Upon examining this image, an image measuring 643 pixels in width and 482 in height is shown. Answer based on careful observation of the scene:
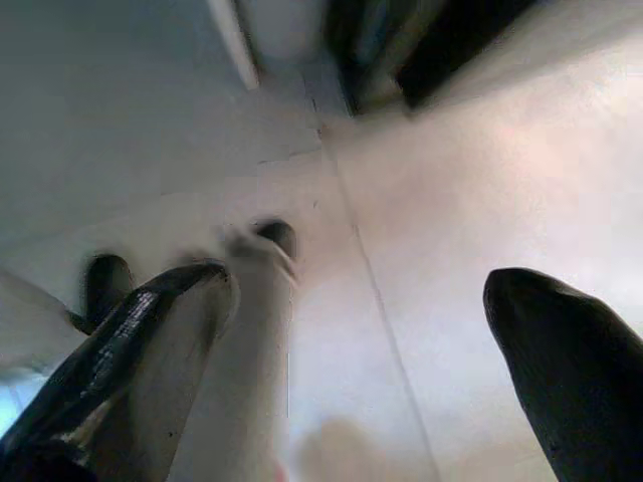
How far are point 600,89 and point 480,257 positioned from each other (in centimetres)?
33.1

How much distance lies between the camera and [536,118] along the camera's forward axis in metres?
0.633

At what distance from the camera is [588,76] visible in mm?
640

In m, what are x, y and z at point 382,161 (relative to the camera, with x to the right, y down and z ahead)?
(0.089, -0.117, 0.619)

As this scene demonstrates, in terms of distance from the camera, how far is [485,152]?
62.7 centimetres

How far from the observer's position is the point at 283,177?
613 millimetres

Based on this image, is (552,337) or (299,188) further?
(299,188)

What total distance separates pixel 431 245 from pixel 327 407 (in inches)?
11.65

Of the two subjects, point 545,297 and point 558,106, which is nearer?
point 545,297

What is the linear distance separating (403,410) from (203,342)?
60.2 cm

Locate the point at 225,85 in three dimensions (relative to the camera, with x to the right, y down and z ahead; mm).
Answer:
(-145, -224, 596)

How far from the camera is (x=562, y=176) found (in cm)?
63.7

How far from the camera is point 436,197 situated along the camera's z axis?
62.4 cm

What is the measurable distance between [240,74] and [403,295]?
0.399 metres

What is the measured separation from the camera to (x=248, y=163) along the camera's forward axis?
607 millimetres

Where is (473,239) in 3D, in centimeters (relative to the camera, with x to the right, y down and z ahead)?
(23.2, 0.3, 62.8)

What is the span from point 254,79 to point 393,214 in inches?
11.10

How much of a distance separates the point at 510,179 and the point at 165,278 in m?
0.641

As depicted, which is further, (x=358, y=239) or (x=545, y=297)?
(x=358, y=239)

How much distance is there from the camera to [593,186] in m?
0.645

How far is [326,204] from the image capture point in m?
0.620
